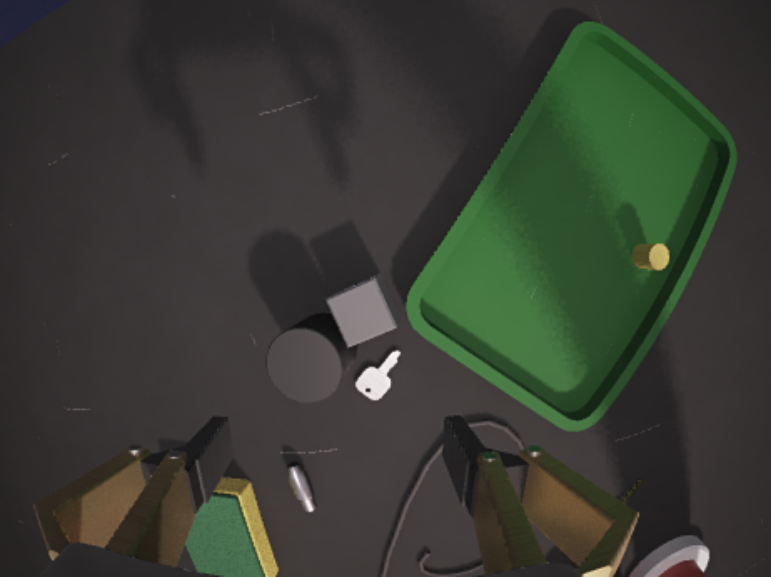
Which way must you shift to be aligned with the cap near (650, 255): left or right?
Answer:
Right
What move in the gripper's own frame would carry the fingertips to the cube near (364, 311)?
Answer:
Right: 0.5 inches / up: 1.5 inches / forward: 3.2 inches
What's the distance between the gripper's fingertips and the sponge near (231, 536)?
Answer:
Around 8.0 inches
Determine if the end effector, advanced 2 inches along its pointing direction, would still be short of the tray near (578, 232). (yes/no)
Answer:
Yes
